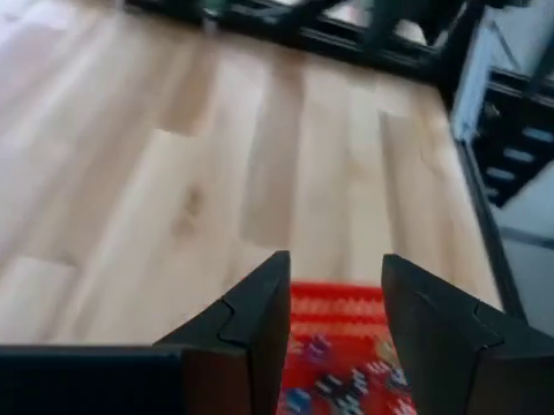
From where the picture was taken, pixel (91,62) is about 38.6 centimetres away.
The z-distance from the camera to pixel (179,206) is 29.9 centimetres.
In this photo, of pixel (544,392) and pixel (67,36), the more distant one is pixel (67,36).
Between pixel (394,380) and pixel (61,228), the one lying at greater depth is pixel (61,228).
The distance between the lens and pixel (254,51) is 46.2 centimetres.
